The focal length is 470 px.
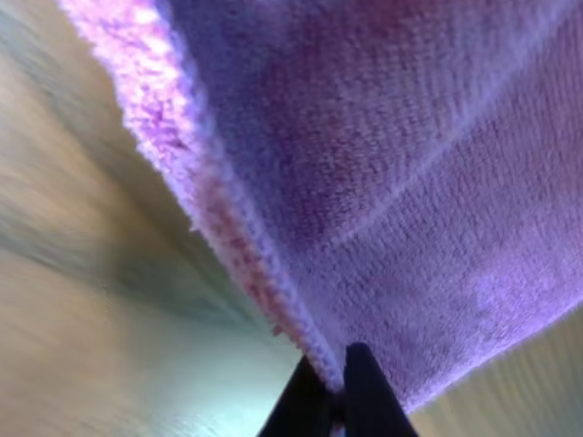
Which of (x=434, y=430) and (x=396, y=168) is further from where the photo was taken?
(x=434, y=430)

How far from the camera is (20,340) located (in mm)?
92

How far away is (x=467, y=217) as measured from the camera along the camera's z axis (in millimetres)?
119

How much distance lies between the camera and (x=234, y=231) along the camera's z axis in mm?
92

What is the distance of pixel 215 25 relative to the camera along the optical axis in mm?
76

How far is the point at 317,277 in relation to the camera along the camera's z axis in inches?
4.24

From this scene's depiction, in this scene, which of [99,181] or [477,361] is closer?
[99,181]

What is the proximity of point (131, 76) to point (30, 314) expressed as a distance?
0.048 m

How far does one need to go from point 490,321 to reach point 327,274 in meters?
0.071

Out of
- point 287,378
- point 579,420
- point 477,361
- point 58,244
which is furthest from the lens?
point 579,420

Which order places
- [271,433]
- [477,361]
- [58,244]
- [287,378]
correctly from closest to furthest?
[271,433] → [58,244] → [287,378] → [477,361]

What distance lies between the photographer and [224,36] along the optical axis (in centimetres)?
7.8

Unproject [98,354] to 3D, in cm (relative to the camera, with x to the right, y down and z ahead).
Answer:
(-4.0, 2.8, 10.0)

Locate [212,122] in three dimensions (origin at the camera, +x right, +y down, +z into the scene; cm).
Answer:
(-1.3, -1.7, 8.2)

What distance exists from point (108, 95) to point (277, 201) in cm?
3.7

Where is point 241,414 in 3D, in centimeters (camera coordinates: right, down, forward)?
(-1.3, 5.2, 12.5)

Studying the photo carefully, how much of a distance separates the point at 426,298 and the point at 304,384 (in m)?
0.064

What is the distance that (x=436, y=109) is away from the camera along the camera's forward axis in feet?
0.321

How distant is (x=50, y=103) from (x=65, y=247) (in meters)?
0.026

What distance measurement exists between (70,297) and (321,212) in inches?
2.02

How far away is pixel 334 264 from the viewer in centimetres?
10.8

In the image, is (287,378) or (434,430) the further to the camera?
(434,430)

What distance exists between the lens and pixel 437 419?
0.549 ft
